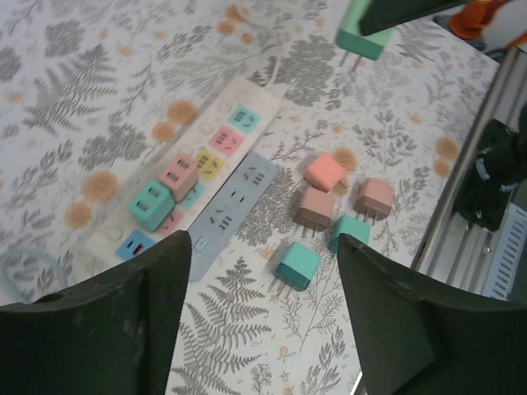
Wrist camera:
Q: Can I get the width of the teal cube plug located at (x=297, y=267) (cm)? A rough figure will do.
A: Just about 4 centimeters.
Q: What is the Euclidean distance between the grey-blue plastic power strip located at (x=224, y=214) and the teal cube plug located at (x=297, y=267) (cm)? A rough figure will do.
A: The distance is about 11 centimeters.
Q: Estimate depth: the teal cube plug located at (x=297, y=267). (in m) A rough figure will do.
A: Approximately 0.37 meters.
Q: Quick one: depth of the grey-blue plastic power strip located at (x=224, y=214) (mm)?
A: I'd estimate 378 millimeters.
